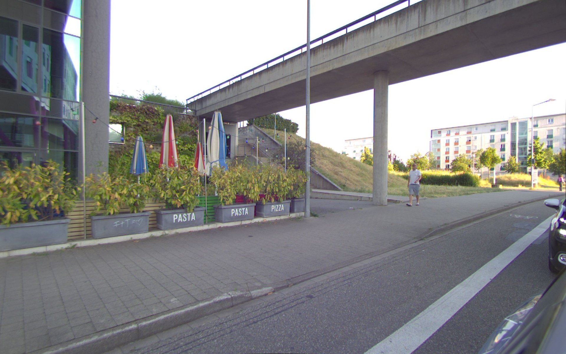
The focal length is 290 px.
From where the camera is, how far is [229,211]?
289 inches

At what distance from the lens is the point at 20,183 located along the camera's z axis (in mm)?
4972

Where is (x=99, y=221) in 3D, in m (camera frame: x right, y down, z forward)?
(-3.39, 0.86, 5.52)

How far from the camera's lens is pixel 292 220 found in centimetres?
819

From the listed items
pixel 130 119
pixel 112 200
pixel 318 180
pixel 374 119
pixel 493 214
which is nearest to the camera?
pixel 112 200

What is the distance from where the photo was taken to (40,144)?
38.3 feet

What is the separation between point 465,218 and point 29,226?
410 inches

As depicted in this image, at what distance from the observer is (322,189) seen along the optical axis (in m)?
19.9

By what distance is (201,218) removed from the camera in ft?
22.5

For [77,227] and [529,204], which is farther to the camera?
[529,204]

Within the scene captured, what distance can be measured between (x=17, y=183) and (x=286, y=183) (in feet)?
18.6

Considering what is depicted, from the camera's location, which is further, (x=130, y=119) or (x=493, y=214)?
(x=130, y=119)

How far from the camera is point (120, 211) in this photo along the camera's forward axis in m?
6.14

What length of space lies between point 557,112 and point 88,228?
357ft

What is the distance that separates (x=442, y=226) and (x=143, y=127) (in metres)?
17.8

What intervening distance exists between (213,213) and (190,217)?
38.5 inches

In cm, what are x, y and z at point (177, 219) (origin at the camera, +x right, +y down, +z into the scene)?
(-225, 97, 647)

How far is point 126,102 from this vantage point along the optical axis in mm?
18402

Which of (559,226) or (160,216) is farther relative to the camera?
(160,216)

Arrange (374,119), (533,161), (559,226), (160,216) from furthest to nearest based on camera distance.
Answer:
(533,161) > (374,119) > (160,216) > (559,226)

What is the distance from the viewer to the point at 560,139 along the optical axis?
77895mm

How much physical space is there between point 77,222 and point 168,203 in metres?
1.72

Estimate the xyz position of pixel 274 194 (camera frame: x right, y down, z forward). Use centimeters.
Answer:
(-13, 61, 896)
